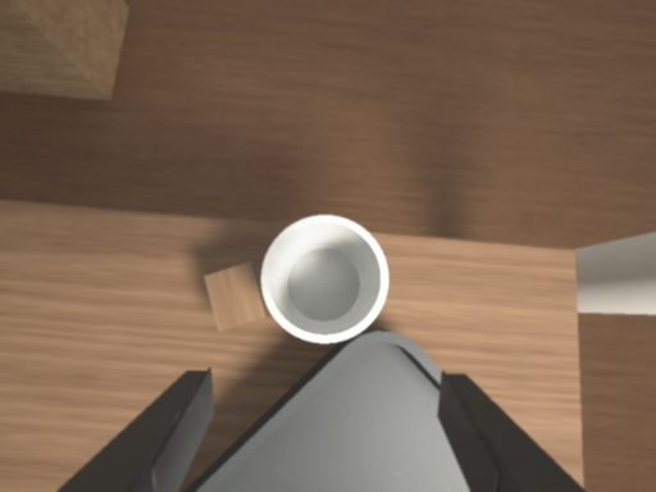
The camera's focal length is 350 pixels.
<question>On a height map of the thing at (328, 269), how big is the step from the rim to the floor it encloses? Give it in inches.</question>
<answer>about 3 inches</answer>
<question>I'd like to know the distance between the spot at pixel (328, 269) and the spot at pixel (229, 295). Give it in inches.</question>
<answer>about 3 inches</answer>
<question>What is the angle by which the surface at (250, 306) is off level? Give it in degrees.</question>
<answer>about 0°</answer>
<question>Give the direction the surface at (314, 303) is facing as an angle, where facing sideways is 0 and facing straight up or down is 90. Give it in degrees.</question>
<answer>about 90°</answer>
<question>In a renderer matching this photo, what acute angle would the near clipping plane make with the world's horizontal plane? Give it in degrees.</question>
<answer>about 10°</answer>
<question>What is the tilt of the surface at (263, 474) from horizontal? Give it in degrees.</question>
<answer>about 0°</answer>
